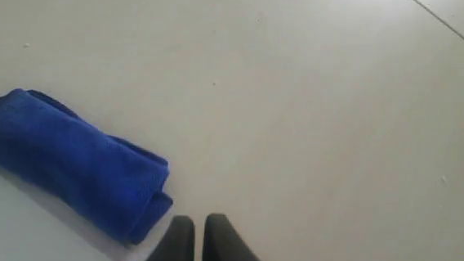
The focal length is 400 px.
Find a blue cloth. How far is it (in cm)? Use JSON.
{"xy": [109, 178], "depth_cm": 31.6}
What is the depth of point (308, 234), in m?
0.38
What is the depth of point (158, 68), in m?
0.40
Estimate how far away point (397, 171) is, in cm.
43.1
